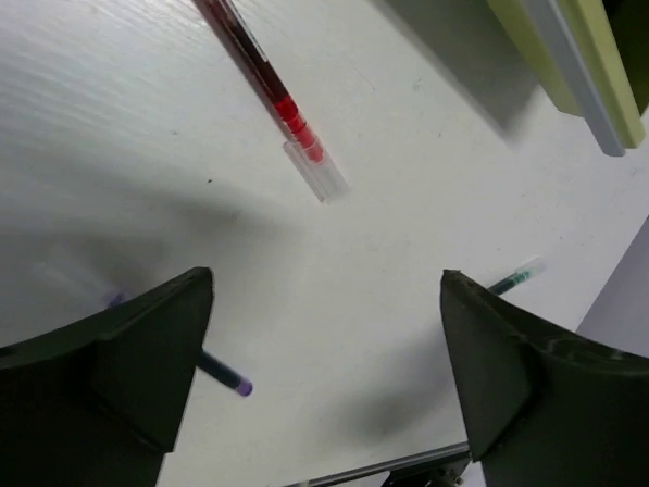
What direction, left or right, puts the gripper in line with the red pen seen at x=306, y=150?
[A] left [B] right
A
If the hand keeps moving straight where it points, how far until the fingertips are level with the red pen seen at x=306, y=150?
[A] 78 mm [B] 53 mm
A
